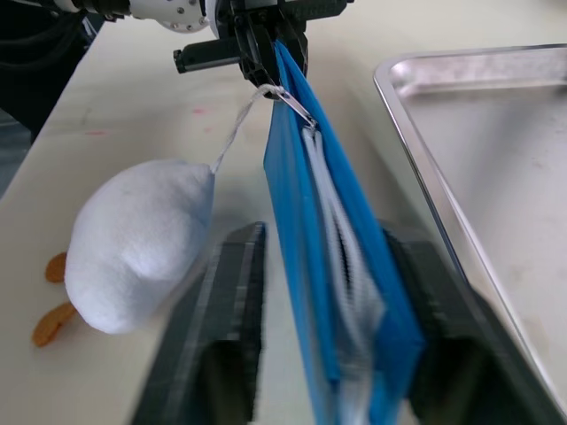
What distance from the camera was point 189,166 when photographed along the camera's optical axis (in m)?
0.152

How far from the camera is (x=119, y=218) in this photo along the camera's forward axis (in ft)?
0.438

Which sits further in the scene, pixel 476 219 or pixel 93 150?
pixel 93 150

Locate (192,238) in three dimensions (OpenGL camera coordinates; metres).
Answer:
(-0.038, -0.012, -0.143)

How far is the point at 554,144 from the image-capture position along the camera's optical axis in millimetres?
235

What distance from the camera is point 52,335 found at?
0.152m

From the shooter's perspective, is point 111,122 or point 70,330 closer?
point 70,330

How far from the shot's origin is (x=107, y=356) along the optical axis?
0.147 meters

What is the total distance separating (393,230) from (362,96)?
0.223 meters

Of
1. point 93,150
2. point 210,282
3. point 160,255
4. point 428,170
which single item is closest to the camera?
point 210,282

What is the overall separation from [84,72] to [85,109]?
0.248 ft

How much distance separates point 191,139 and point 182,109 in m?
0.048

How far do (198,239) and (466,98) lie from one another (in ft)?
0.807

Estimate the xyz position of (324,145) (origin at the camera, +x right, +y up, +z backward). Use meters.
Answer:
(0.012, 0.020, -0.108)

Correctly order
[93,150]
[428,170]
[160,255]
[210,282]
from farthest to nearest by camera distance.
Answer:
[93,150]
[428,170]
[160,255]
[210,282]

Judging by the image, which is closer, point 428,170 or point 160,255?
point 160,255

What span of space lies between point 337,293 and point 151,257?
0.088 meters

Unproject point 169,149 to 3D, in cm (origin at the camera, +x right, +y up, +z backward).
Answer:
(-8.1, 4.2, -24.4)

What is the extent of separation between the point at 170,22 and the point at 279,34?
0.134m

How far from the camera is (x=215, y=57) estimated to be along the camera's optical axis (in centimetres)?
21.4

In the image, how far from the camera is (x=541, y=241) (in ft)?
0.584

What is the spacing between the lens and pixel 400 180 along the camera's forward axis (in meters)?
0.210

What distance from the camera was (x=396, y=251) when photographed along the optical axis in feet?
0.236
